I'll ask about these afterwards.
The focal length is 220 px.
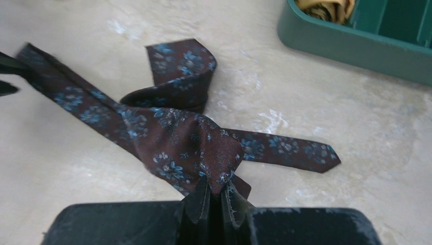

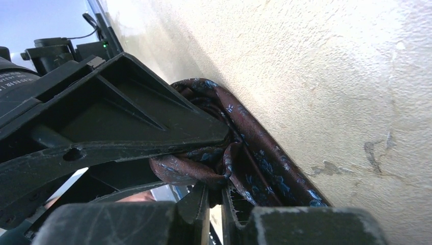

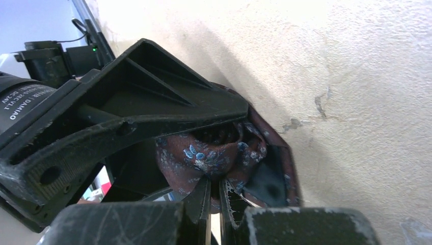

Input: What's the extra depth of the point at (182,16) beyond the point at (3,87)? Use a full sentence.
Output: The additional distance from the camera to the point at (182,16), beyond the point at (3,87), is 2.4 inches.
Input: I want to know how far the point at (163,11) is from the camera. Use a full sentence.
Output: From the look of it, the point at (163,11) is 8.4 inches from the camera.
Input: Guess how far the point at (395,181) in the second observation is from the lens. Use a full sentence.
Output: Seen from the camera, the point at (395,181) in the second observation lies at a depth of 2.8 inches.
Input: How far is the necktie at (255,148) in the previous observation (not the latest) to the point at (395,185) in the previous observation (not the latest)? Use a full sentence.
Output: Measured point to point, the necktie at (255,148) in the previous observation (not the latest) and the point at (395,185) in the previous observation (not the latest) are 2.6 inches apart.
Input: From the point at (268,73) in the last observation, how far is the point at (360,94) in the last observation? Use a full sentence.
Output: Measured point to point, the point at (268,73) in the last observation and the point at (360,94) in the last observation are 2.1 inches apart.
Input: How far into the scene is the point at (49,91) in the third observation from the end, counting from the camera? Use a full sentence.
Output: The picture puts the point at (49,91) in the third observation from the end at a depth of 10.2 inches.
